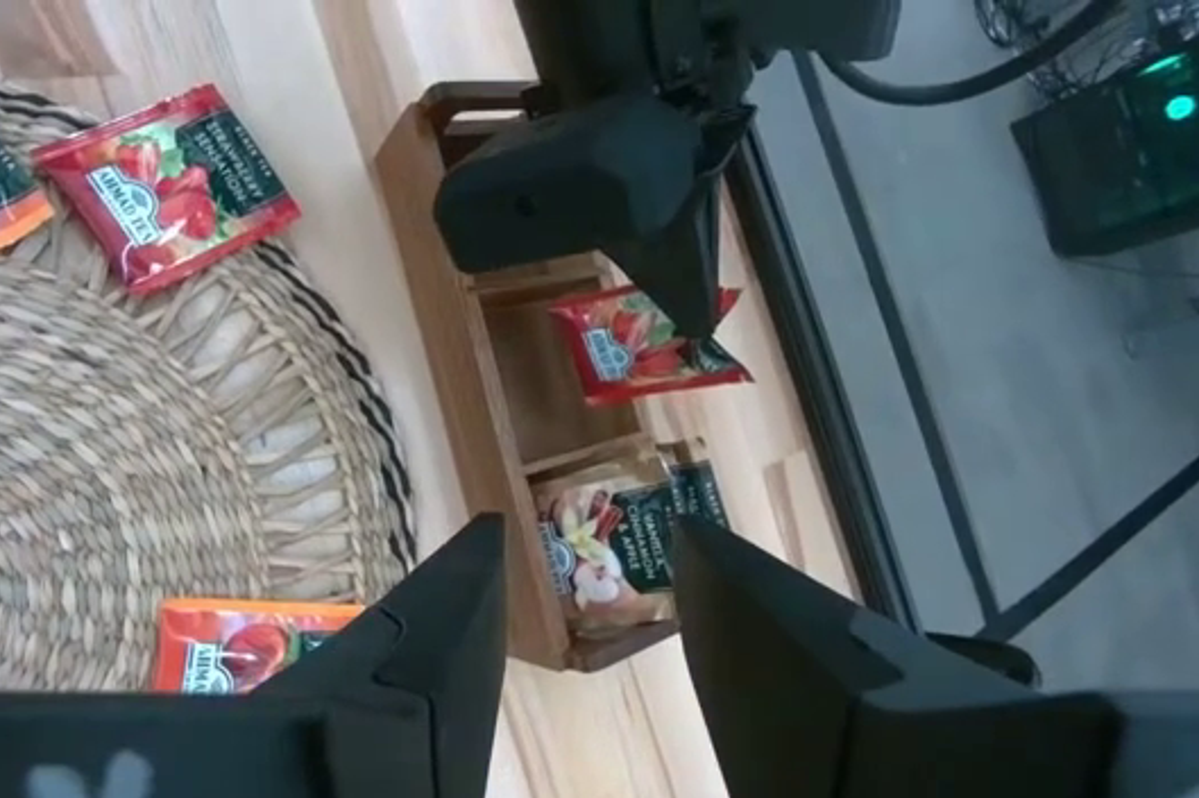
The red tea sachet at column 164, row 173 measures 0.072 metres across.
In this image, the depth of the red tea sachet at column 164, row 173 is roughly 0.286 metres.
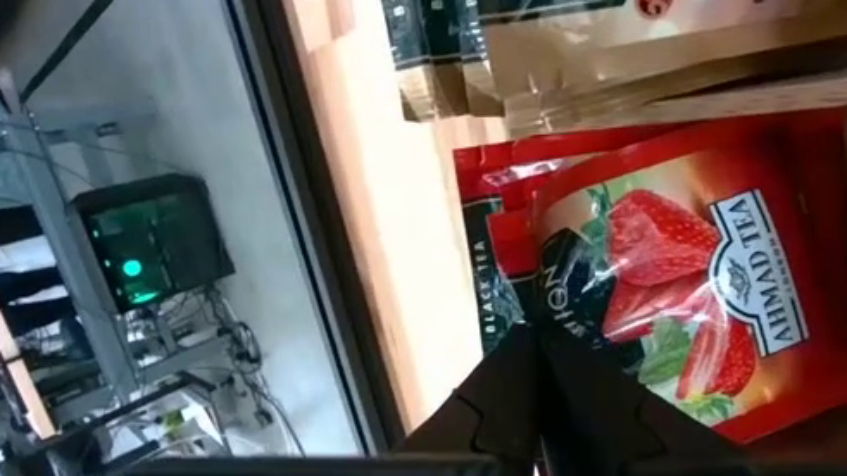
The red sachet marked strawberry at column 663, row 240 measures 0.021 metres across.
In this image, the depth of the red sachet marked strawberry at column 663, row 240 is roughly 0.108 metres.
